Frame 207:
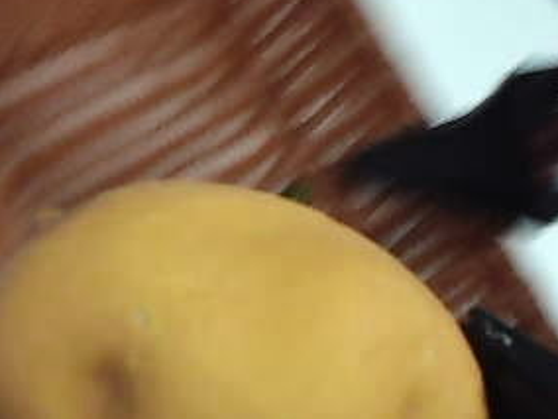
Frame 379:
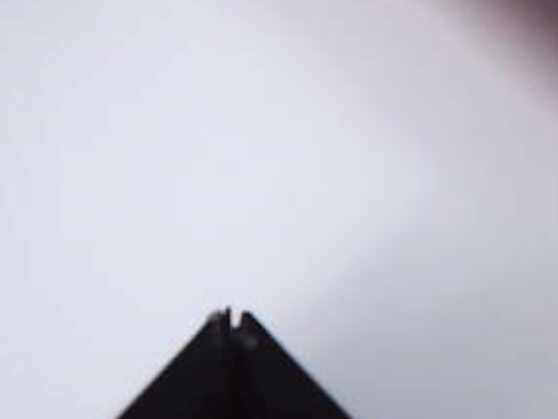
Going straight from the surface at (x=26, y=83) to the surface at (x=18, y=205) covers 6.3 cm.
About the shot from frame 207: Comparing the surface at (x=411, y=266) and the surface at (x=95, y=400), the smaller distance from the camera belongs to the surface at (x=95, y=400).
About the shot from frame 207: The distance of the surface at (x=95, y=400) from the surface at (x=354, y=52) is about 37.9 cm.
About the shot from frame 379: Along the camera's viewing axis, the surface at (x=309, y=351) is 31.6 cm out.
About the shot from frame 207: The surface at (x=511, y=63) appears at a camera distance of 80.4 cm.
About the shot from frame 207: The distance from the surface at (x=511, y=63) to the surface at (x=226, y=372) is 75.9 cm.
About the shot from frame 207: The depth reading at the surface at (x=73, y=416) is 9.2 cm.
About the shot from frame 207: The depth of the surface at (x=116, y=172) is 45.2 cm.
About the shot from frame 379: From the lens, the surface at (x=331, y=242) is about 33.3 cm away.
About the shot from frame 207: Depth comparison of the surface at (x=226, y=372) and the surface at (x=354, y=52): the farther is the surface at (x=354, y=52).
